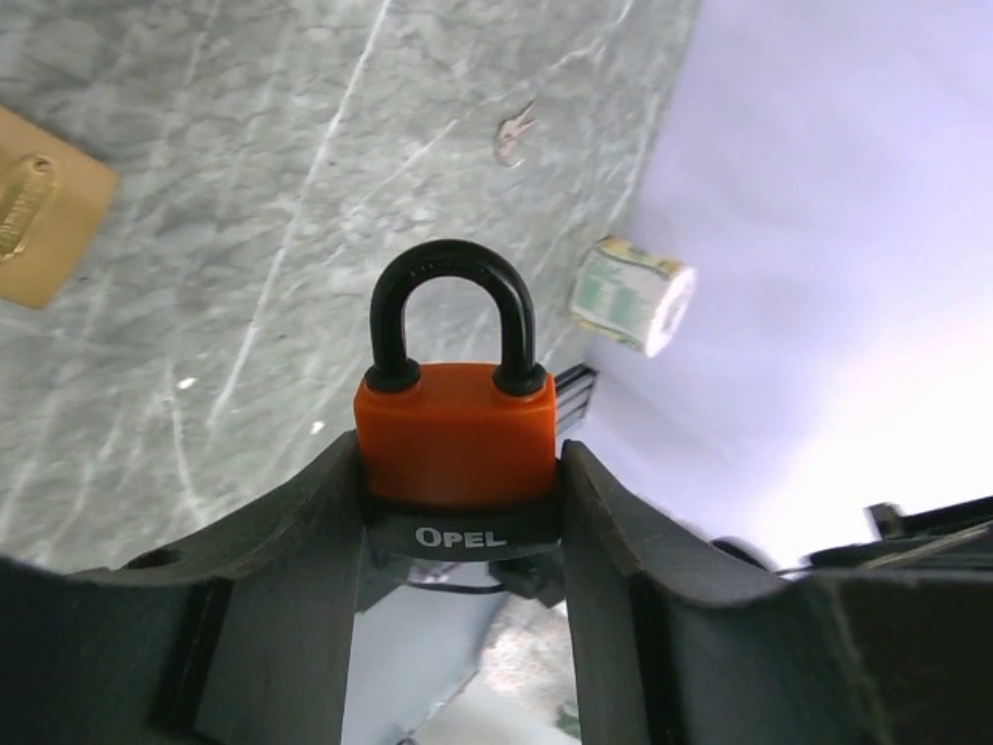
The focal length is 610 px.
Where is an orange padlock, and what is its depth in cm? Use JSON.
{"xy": [456, 435], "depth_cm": 12.2}
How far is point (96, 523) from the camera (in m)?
0.287
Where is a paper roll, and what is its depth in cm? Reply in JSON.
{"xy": [632, 295], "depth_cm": 58.7}
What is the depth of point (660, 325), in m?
0.602
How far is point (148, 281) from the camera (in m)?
0.255
